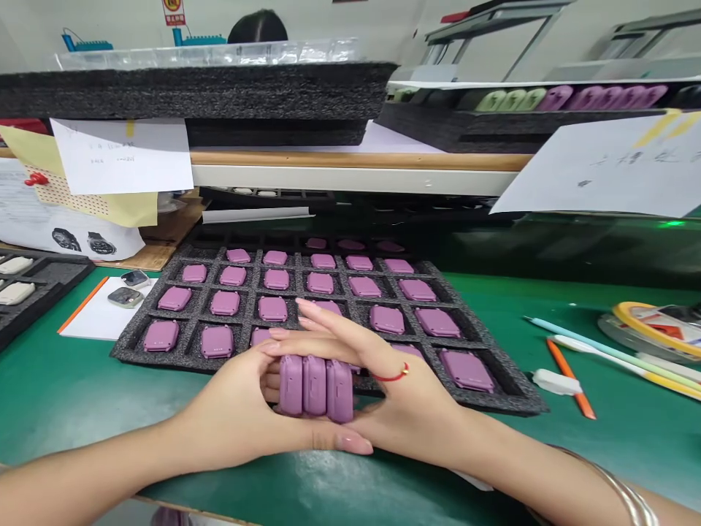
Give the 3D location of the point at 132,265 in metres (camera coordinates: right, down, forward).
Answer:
(-0.364, 0.004, 0.304)

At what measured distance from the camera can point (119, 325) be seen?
21.8 cm

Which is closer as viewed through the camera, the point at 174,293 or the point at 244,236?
the point at 174,293

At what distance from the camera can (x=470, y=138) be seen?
28.4cm

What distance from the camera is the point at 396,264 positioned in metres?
0.47

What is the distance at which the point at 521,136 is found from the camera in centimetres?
29.5

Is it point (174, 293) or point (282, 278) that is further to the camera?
point (282, 278)

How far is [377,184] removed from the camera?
292 mm

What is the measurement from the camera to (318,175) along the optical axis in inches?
10.61

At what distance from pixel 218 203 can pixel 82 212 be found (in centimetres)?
37.3

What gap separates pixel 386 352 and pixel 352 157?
23.8 cm

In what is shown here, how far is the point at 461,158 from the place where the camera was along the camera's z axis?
11.76 inches

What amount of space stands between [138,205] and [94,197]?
0.07 meters

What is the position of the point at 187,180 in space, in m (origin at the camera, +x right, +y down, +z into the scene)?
(-0.164, -0.124, 0.212)

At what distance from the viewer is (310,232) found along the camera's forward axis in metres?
0.51

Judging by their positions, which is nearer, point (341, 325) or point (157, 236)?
point (341, 325)

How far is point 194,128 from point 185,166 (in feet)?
0.18

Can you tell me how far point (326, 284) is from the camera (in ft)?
1.25

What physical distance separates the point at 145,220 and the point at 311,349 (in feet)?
0.95

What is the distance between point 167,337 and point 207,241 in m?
0.25

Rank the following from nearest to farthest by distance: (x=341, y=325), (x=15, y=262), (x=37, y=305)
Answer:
(x=341, y=325)
(x=37, y=305)
(x=15, y=262)

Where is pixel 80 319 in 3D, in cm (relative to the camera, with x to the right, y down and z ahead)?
(-34.3, 10.5, 19.9)

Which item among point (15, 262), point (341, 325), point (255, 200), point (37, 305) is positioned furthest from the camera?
point (255, 200)
